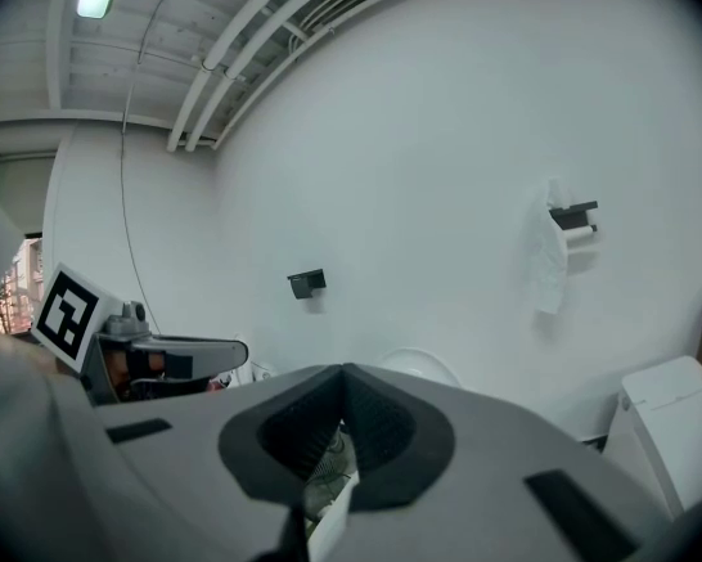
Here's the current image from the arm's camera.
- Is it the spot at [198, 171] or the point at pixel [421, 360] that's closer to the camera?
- the point at pixel [421, 360]
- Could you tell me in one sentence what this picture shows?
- A wide-angle view over a grey gripper with dark jaws shows a white-walled room with two dark wall-mounted holders, exposed pipes along the ceiling, and another device bearing a black-and-white square marker on the left.
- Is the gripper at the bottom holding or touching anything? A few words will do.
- Nothing that can be clearly seen
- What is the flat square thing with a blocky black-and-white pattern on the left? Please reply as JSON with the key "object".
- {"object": "fiducial marker"}
